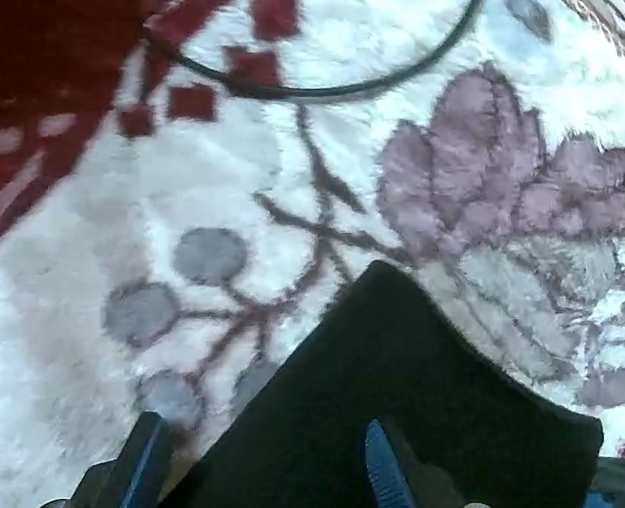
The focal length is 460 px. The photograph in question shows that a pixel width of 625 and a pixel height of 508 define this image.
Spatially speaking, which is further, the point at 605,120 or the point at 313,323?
the point at 605,120

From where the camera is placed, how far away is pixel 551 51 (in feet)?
0.583

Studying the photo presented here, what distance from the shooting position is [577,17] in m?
0.182

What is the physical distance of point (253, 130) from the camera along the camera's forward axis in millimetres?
194

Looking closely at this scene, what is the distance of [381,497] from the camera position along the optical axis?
0.096 metres

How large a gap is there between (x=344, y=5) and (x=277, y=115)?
0.059 metres

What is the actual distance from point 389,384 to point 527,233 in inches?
4.18

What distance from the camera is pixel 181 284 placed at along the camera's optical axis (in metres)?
0.145

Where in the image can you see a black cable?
[341,91]

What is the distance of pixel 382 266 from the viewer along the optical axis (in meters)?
0.145

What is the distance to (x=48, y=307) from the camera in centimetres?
12.2

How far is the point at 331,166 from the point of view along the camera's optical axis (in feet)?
0.642

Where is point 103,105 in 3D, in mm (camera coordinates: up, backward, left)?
(69, -183, 90)

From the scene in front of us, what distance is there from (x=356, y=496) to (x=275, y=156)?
0.137 meters

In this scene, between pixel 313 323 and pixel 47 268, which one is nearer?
pixel 47 268

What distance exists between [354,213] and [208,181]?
6.1 cm

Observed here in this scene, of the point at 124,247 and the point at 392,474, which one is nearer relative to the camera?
the point at 392,474

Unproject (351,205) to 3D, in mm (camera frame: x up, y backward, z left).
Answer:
(21, -193, -16)
